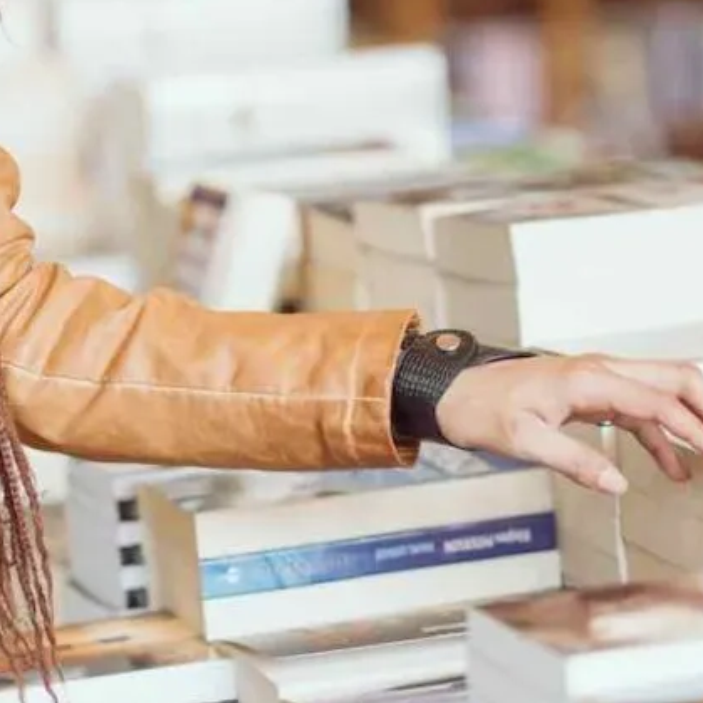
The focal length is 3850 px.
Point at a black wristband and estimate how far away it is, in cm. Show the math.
Position in the image: (435, 376)
Edges: (393, 433), (472, 336)
Size in pixels = √((472 - 393)² + (433 - 336)²) = 125 px
Real size ≈ 6.3 cm
Distance = focal length · real size / size in pixels = 3850 · 6.3 / 125 = 194.0 cm
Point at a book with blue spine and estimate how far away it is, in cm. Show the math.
Position in the image: (349, 542)
Edges: (150, 556), (551, 524)
Size in pixels = √((551 - 150)² + (556 - 524)²) = 402 px
Real size ≈ 22.8 cm
Distance = focal length · real size / size in pixels = 3850 · 22.8 / 402 = 218.4 cm
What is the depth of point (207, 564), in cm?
216.5
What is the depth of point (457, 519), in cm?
217.7
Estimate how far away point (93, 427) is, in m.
1.948
